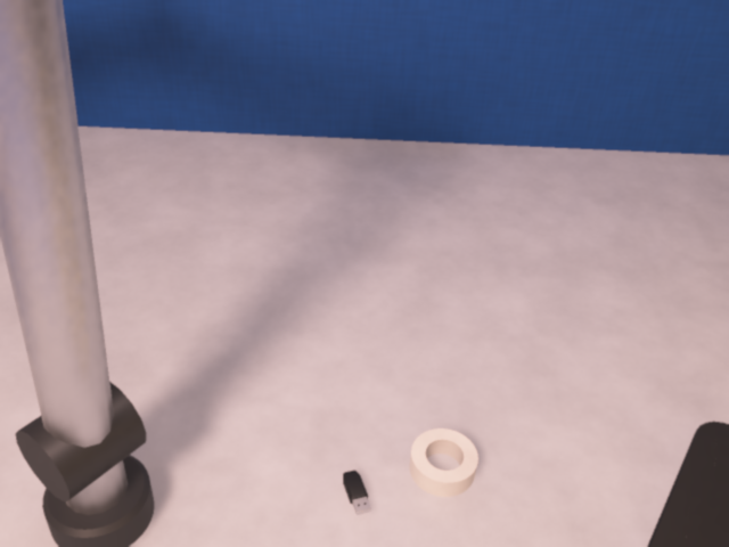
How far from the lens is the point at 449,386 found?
0.734 m

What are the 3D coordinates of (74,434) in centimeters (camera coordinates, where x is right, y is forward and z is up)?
(-19.0, 51.0, -10.6)

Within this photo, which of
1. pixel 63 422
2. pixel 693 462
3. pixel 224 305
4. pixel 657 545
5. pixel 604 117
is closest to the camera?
pixel 63 422

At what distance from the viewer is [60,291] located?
1.387 feet

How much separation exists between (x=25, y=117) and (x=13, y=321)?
0.484 metres

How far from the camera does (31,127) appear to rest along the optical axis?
0.352m

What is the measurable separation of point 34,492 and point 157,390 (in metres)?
0.136

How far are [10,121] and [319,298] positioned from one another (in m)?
0.499

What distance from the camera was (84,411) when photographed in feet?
1.634

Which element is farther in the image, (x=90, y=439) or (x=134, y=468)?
(x=134, y=468)

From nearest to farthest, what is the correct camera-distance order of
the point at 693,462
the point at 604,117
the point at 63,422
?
the point at 63,422, the point at 693,462, the point at 604,117

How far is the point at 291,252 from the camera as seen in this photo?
884mm

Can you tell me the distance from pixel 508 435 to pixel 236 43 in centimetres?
61.9

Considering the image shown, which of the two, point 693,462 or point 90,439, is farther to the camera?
point 693,462

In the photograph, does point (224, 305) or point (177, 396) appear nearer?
point (177, 396)

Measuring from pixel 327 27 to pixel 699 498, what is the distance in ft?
2.276

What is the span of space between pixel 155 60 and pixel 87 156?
6.09 inches

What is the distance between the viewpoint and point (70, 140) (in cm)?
37.2

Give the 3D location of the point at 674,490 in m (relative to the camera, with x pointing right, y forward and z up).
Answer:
(0.256, 0.642, -0.179)

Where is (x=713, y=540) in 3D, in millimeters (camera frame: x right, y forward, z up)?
(272, 606, -208)

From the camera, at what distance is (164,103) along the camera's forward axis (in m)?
1.062

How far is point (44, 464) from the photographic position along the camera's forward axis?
1.714 ft

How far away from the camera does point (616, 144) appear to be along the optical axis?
1.101 meters
